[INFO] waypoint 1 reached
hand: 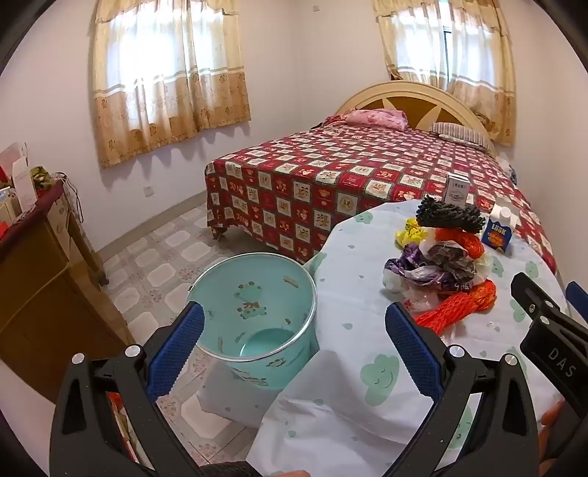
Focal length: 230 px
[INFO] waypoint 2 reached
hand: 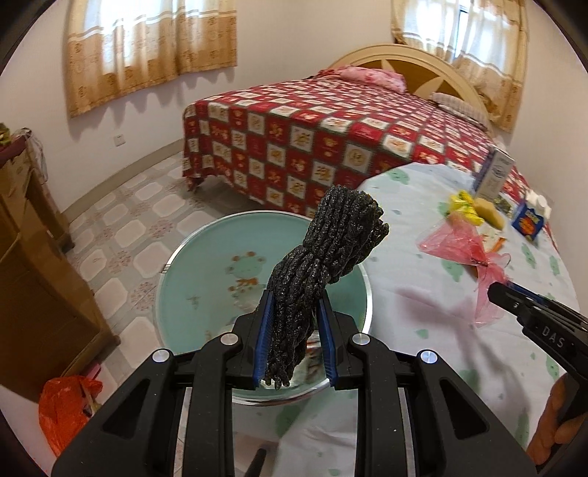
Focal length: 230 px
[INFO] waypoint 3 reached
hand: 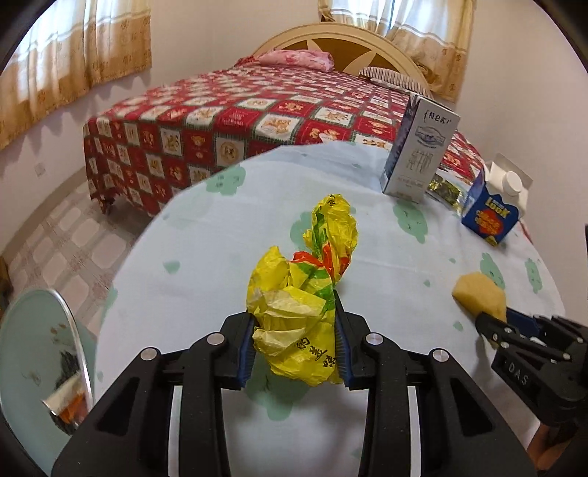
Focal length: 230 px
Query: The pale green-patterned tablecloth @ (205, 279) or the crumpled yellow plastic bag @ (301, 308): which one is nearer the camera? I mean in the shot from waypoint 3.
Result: the crumpled yellow plastic bag
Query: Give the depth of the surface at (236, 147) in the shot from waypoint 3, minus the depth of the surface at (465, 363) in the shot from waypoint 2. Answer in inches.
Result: 11.9 in
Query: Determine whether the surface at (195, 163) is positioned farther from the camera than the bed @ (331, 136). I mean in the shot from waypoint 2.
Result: yes
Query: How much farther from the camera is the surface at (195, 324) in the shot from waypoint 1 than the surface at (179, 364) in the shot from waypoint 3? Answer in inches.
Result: 1.2 in
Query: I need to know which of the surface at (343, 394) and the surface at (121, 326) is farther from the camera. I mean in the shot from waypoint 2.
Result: the surface at (121, 326)
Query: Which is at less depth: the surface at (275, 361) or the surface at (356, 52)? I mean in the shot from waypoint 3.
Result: the surface at (275, 361)
